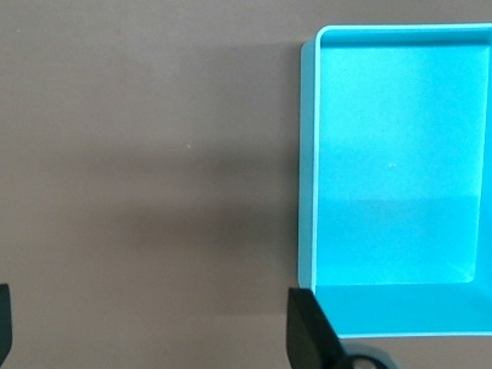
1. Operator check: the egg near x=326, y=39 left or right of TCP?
I can't find the egg in this picture.
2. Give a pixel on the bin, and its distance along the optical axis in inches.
x=309, y=163, 19.8 in
